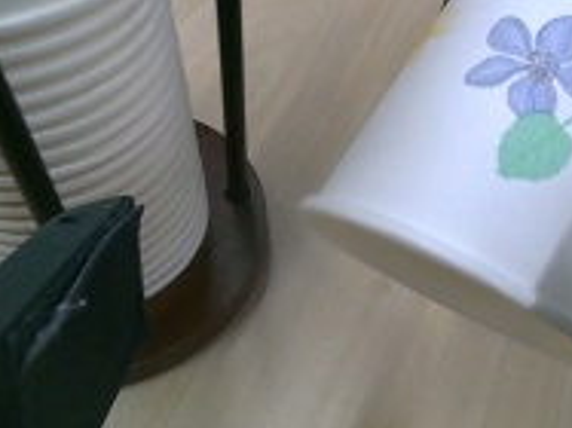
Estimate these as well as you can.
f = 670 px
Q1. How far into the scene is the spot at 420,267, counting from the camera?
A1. Estimated at 11.6 centimetres.

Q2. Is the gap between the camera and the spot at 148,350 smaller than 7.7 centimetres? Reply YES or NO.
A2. NO

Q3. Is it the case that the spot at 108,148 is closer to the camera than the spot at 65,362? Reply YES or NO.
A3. NO

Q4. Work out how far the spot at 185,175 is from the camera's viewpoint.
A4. The depth is 18.7 centimetres.

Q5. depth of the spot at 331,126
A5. About 26.6 centimetres.

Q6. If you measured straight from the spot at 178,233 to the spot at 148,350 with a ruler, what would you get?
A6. That's roughly 3.4 centimetres.

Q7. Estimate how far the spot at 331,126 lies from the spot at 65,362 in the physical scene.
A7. About 20.1 centimetres.

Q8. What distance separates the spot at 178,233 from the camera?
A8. Roughly 19.5 centimetres from the viewpoint.

